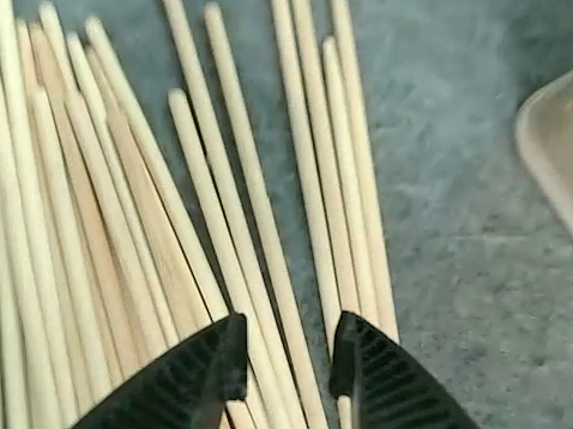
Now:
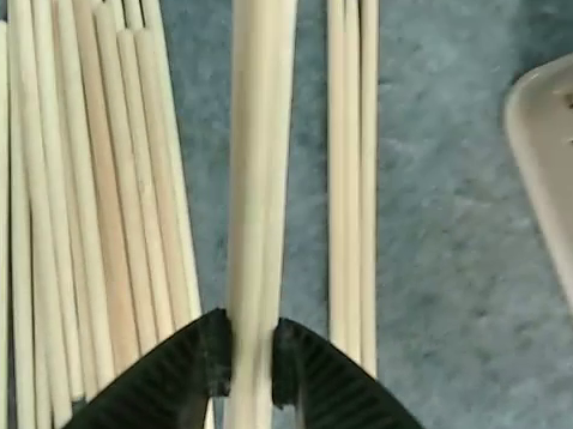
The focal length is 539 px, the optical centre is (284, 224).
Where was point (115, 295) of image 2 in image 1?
hidden
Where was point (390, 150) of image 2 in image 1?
[401, 196]
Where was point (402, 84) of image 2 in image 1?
[400, 126]
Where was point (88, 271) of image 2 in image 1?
[88, 376]
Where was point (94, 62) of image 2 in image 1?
[76, 151]
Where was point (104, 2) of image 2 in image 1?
[80, 93]
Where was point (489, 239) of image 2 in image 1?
[530, 275]
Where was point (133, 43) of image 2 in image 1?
[116, 126]
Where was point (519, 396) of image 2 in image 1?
out of view
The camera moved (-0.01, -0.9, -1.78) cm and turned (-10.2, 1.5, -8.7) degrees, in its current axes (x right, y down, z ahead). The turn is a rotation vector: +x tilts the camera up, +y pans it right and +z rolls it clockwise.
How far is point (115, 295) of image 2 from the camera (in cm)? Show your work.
Same point in image 1: hidden, so can't triangulate
Estimated depth ≈ 18.0 cm
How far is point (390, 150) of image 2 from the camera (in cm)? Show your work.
Same point in image 1: (401, 196)
Lens distortion: small
With the camera's turn undone = (401, 196) rotated by (10.2, -1.5, 8.7) degrees = (399, 116)
Shift in y = 116 − 150 = -34 px
Pixels from centre = 116 − 224 = -108 px
Depth = (focal length × move down − pixels from centre × move ahead) ÷ shift = (539 × (-0.9) − (-108) × (-1.78)) ÷ (-34) = (-485.1 − 192.24) ÷ (-34) = -677.34 ÷ (-34) = 19.9 cm
